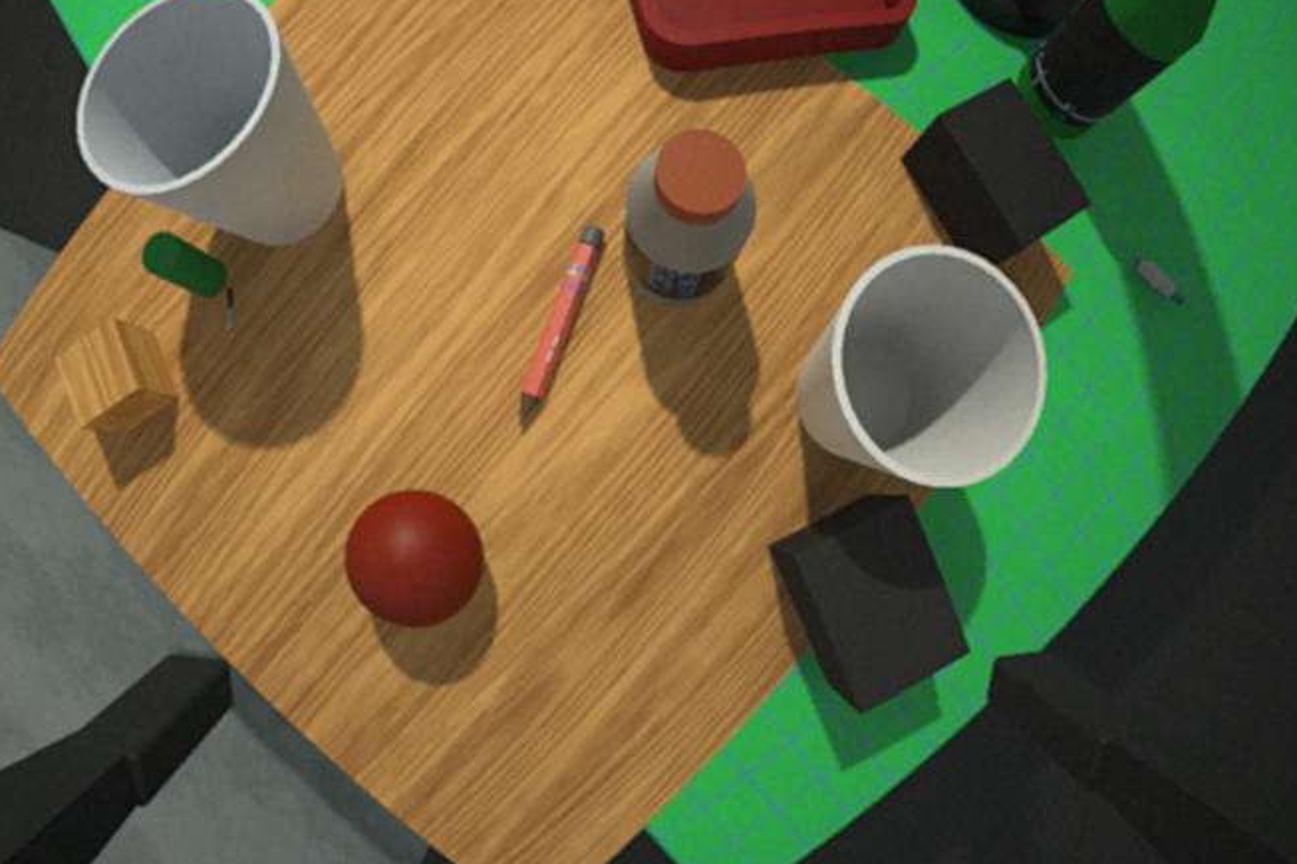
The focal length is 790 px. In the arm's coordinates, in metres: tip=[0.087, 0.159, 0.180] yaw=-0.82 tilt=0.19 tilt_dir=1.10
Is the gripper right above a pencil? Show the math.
Pencil: pixel (561, 318)
Spot straight below the gripper: (613, 548)
Gap right in the image ~ -0.022 m
Gap up in the image ~ 0.098 m
Image right, in the arm's axes = (cos(yaw), sin(yaw)) = (cos(-0.82), sin(-0.82)) = (0.682, -0.731)
Image up, in the arm's axes = (-sin(yaw), cos(yaw)) = (0.731, 0.682)
Move = gap right * image right + gap up * image up = -0.022 * (0.682, -0.731) + 0.098 * (0.731, 0.682) = (0.057, 0.083) m
Goal = tip + move = (0.087, 0.159) + (0.057, 0.083) = (0.144, 0.242) m
Length of the move = sqrt(0.057**2 + 0.083**2) = 0.101 m
Lined up (within 0.02 m)? 0.101 >= 0.02, so no
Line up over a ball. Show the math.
Ball: pixel (414, 559)
Spot straight below the gripper: (613, 548)
Gap right in the image ~ -0.074 m
Gap up in the image ~ -0.001 m
Image right, in the arm's axes = (cos(yaw), sin(yaw)) = (cos(-0.82), sin(-0.82)) = (0.682, -0.731)
Image up, in the arm's axes = (-sin(yaw), cos(yaw)) = (0.731, 0.682)
Move = gap right * image right + gap up * image up = -0.074 * (0.682, -0.731) + (-0.001) * (0.731, 0.682) = (-0.051, 0.053) m
Goal = tip + move = (0.087, 0.159) + (-0.051, 0.053) = (0.036, 0.212) m
Length of the move = sqrt((-0.051)**2 + 0.053**2) = 0.074 m
Lined up already (within 0.02 m)? 0.074 >= 0.02, so no
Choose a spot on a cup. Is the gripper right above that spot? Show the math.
Cup: pixel (926, 370)
Spot straight below the gripper: (613, 548)
Gap right in the image ~ 0.134 m
Gap up in the image ~ 0.073 m
Image right, in the arm's axes = (cos(yaw), sin(yaw)) = (cos(-0.82), sin(-0.82)) = (0.682, -0.731)
Image up, in the arm's axes = (-sin(yaw), cos(yaw)) = (0.731, 0.682)
Move = gap right * image right + gap up * image up = 0.134 * (0.682, -0.731) + 0.073 * (0.731, 0.682) = (0.145, -0.048) m
Goal = tip + move = (0.087, 0.159) + (0.145, -0.048) = (0.232, 0.111) m
Length of the move = sqrt(0.145**2 + (-0.048)**2) = 0.153 m
Lined up (within 0.02 m)? 0.153 >= 0.02, so no
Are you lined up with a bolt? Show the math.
Bolt: pixel (231, 310)
Spot straight below the gripper: (613, 548)
Gap right in the image ~ -0.181 m
Gap up in the image ~ 0.106 m
Image right, in the arm's axes = (cos(yaw), sin(yaw)) = (cos(-0.82), sin(-0.82)) = (0.682, -0.731)
Image up, in the arm's axes = (-sin(yaw), cos(yaw)) = (0.731, 0.682)
Move = gap right * image right + gap up * image up = -0.181 * (0.682, -0.731) + 0.106 * (0.731, 0.682) = (-0.046, 0.205) m
Goal = tip + move = (0.087, 0.159) + (-0.046, 0.205) = (0.041, 0.364) m
Length of the move = sqrt((-0.046)**2 + 0.205**2) = 0.210 m
Lined up (within 0.02 m)? 0.210 >= 0.02, so no
